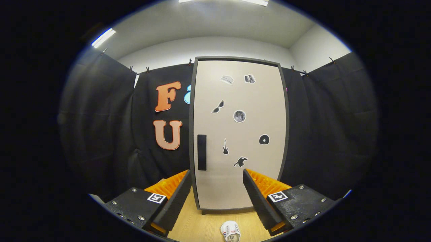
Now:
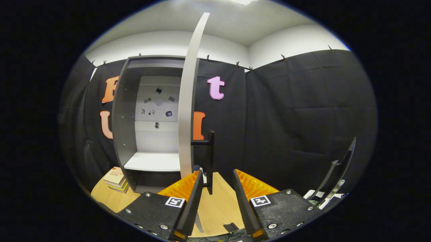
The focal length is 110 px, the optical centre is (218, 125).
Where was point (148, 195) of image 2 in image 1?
on the gripper
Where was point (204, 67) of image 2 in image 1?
hidden
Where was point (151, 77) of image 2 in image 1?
hidden
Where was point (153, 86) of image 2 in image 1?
hidden
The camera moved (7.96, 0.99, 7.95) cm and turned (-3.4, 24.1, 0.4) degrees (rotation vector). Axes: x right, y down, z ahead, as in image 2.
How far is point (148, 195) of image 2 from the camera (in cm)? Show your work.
Same point in image 1: it moves with the camera, so can't triangulate
Depth by eye ≈ 6.2 cm
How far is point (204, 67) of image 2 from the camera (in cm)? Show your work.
Same point in image 1: hidden, so can't triangulate
Depth by eye ≈ 93.4 cm
